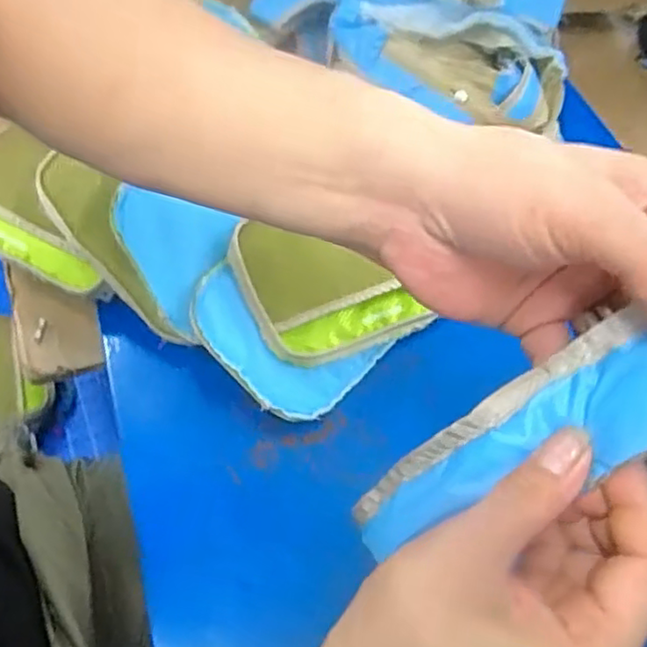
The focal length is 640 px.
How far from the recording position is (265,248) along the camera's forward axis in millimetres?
546

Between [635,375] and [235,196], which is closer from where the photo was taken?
[635,375]

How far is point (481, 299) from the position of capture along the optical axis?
26.3cm

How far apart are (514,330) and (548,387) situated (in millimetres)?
42

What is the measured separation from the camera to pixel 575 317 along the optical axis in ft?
0.864

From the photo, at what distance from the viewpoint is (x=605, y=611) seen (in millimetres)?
193

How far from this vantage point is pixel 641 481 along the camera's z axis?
210 millimetres

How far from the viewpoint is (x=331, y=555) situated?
0.460 meters

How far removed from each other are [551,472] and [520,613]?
0.170ft

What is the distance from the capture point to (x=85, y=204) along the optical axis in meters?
0.541

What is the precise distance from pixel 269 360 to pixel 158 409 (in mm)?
114

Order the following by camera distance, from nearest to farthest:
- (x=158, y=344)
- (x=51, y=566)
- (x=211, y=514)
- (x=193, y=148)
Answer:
(x=193, y=148) < (x=51, y=566) < (x=211, y=514) < (x=158, y=344)

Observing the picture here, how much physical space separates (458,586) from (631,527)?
6.3 cm

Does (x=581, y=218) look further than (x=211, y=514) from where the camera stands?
No

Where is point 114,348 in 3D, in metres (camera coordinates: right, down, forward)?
(-0.180, 0.026, 0.563)

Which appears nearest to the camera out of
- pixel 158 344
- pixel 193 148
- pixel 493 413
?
pixel 493 413

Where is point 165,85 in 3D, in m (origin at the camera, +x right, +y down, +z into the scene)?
(-0.064, -0.094, 0.285)

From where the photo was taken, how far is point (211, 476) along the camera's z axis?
1.657ft

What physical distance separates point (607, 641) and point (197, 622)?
0.349m

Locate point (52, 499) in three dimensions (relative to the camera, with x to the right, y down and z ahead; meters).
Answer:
(-0.214, 0.142, 0.494)

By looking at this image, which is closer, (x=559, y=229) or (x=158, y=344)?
(x=559, y=229)

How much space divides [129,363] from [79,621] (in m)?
0.220

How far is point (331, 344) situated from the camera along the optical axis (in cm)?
52.2
